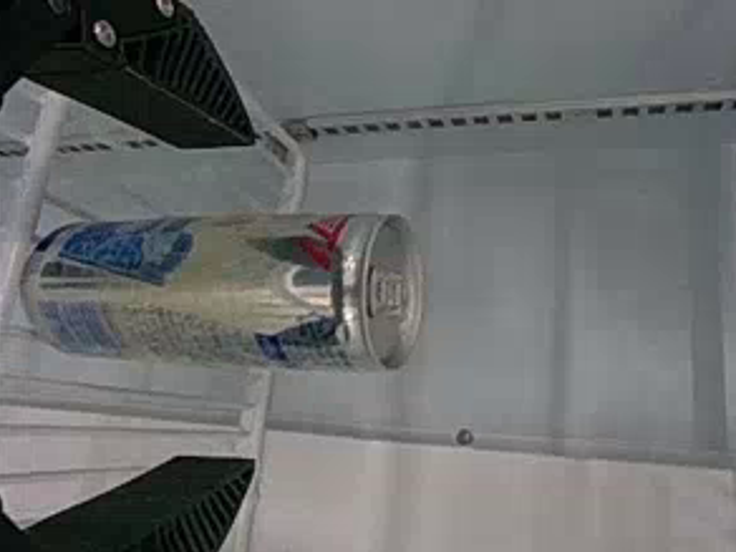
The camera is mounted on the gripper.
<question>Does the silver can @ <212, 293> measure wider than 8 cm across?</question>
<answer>no</answer>
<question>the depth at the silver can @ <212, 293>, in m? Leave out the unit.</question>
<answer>0.169</answer>
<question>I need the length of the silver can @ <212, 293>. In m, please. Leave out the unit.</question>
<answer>0.141</answer>
